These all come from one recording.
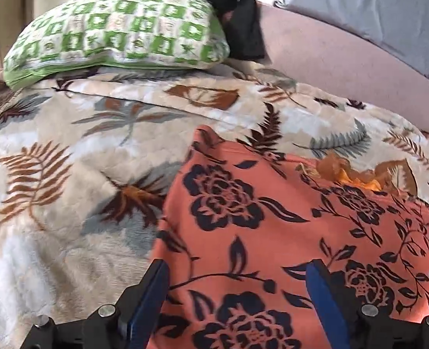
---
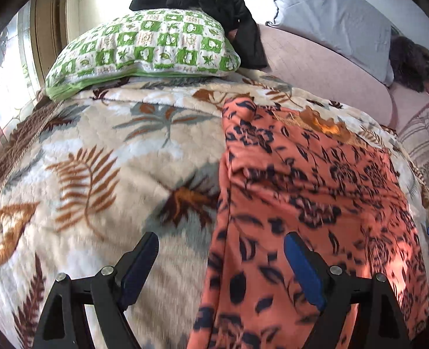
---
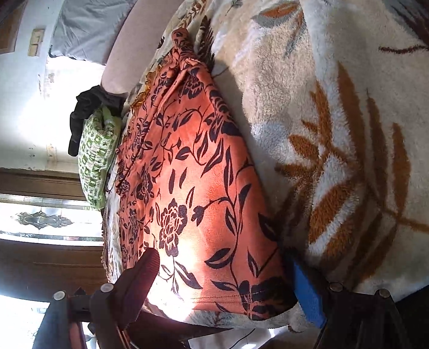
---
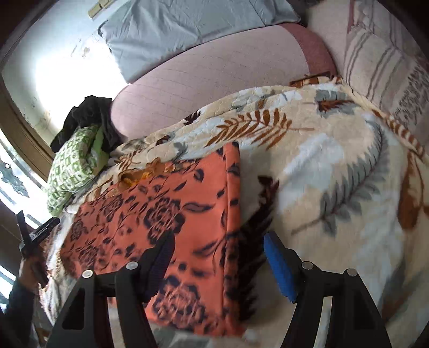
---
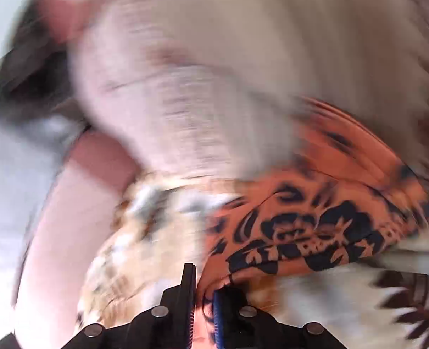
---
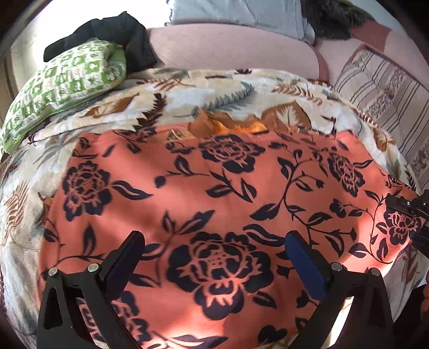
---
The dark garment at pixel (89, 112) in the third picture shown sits 70.3 centimeters from the camera.
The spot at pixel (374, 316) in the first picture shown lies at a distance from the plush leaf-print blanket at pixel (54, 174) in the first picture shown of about 32.2 centimeters.
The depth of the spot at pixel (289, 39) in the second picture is 41.9 centimeters.
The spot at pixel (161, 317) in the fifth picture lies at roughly 6.3 centimeters from the camera.
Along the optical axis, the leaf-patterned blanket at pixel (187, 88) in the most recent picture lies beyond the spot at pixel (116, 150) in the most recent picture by 18.2 centimeters.
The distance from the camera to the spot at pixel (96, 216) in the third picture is 122.8 centimeters.
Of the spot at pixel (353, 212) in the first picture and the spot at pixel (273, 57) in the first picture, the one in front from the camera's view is the spot at pixel (353, 212) in the first picture.
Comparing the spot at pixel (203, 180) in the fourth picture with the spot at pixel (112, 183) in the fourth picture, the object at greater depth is the spot at pixel (112, 183) in the fourth picture.
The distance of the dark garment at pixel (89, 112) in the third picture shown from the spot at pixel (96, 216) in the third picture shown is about 87.8 centimeters.
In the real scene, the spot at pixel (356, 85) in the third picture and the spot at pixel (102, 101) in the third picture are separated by 87.3 centimeters, point to point.
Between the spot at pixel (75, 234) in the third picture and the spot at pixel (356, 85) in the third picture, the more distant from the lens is the spot at pixel (75, 234) in the third picture.
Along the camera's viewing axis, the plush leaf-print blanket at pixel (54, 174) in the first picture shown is 24.9 centimeters out.
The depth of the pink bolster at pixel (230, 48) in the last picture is 39.0 centimeters.
